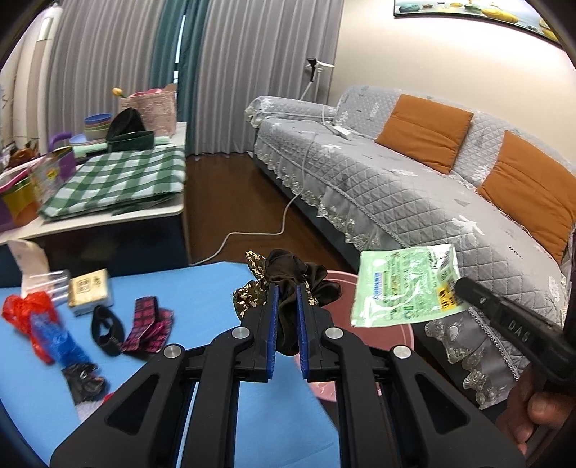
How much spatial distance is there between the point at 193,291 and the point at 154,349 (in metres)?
0.10

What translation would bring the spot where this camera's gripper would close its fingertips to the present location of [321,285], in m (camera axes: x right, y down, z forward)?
(0.021, -0.003, 0.006)

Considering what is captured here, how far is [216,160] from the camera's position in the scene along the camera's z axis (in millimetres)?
1775

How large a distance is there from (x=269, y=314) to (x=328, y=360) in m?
0.03

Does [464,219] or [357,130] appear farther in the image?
[357,130]

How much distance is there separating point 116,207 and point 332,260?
77.1 centimetres

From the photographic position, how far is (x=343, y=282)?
1.344ft

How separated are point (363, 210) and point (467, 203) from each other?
1.137 ft

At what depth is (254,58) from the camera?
1.54 m

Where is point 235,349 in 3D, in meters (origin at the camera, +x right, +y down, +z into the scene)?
(-0.017, 0.038, 0.065)

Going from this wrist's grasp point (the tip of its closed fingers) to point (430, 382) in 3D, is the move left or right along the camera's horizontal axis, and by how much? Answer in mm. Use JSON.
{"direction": "right", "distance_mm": 42}

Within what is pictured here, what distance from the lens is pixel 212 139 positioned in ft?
6.10

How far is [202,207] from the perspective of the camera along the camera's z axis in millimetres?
1086

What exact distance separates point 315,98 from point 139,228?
2147 mm

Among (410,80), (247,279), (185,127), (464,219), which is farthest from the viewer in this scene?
(410,80)

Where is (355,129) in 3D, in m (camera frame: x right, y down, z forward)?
(0.496, -0.782, 1.455)

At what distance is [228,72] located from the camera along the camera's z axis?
5.029 feet

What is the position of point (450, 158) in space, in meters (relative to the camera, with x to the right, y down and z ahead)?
(0.783, -0.370, 0.813)

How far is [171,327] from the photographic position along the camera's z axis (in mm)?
227

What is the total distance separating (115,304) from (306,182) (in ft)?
2.83

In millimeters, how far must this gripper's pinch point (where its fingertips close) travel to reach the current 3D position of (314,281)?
18

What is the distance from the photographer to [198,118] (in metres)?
1.66

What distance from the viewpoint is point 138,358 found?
0.588 feet

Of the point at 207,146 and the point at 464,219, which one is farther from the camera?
the point at 207,146

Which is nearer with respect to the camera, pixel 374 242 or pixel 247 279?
pixel 247 279

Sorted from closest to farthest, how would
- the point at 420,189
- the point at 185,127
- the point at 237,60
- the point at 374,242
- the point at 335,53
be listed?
the point at 420,189 < the point at 374,242 < the point at 185,127 < the point at 237,60 < the point at 335,53

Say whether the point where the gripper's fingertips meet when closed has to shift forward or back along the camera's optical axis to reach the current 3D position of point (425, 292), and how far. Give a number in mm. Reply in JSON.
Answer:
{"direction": "forward", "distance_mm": 56}
